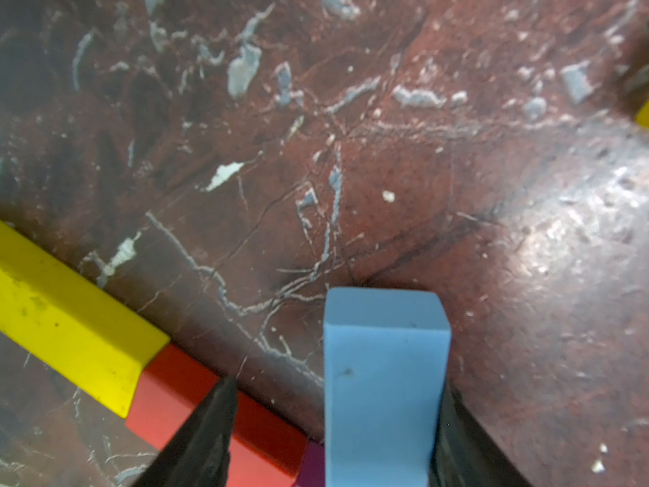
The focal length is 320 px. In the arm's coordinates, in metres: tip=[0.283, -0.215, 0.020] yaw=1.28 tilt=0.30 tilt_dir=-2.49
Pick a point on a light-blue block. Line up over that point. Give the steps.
Light-blue block: pixel (387, 327)
Going straight down, the gripper lands at: (329, 389)
Offset right in the image ≈ 0.017 m
Offset up in the image ≈ 0.031 m
Image right, in the arm's axes = (cos(yaw), sin(yaw)) = (cos(1.28), sin(1.28)) = (0.287, 0.958)
Image up, in the arm's axes = (-sin(yaw), cos(yaw)) = (-0.958, 0.287)
Move = offset right × image right + offset up × image up = 0.017 × (0.287, 0.958) + 0.031 × (-0.958, 0.287) = (-0.025, 0.025) m
Target = tip + move = (0.283, -0.215) + (-0.025, 0.025) = (0.258, -0.190) m
Length of the move = √((-0.025)² + 0.025²) = 0.035 m
Lined up to begin with (within 0.02 m)? 0.035 ≥ 0.02, so no
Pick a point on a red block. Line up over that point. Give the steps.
Red block: pixel (174, 381)
Going straight down, the gripper lands at: (329, 389)
Offset right in the image ≈ -0.053 m
Offset up in the image ≈ -0.008 m, ignoring height (the point only appears above the landing spot because of the viewpoint)
Image right, in the arm's axes = (cos(yaw), sin(yaw)) = (cos(1.28), sin(1.28)) = (0.287, 0.958)
Image up, in the arm's axes = (-sin(yaw), cos(yaw)) = (-0.958, 0.287)
Move = offset right × image right + offset up × image up = -0.053 × (0.287, 0.958) + (-0.008) × (-0.958, 0.287) = (-0.008, -0.053) m
Target = tip + move = (0.283, -0.215) + (-0.008, -0.053) = (0.275, -0.268) m
Length of the move = √((-0.008)² + (-0.053)²) = 0.054 m
Lined up to begin with (within 0.02 m)? 0.054 ≥ 0.02, so no
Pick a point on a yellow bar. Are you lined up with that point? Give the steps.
Yellow bar: pixel (41, 304)
Going straight down, the gripper lands at: (329, 389)
Offset right in the image ≈ -0.099 m
Offset up in the image ≈ 0.015 m
Image right, in the arm's axes = (cos(yaw), sin(yaw)) = (cos(1.28), sin(1.28)) = (0.287, 0.958)
Image up, in the arm's axes = (-sin(yaw), cos(yaw)) = (-0.958, 0.287)
Move = offset right × image right + offset up × image up = -0.099 × (0.287, 0.958) + 0.015 × (-0.958, 0.287) = (-0.043, -0.091) m
Target = tip + move = (0.283, -0.215) + (-0.043, -0.091) = (0.240, -0.306) m
Length of the move = √((-0.043)² + (-0.091)²) = 0.101 m
Lined up (within 0.02 m)? 0.101 ≥ 0.02, so no
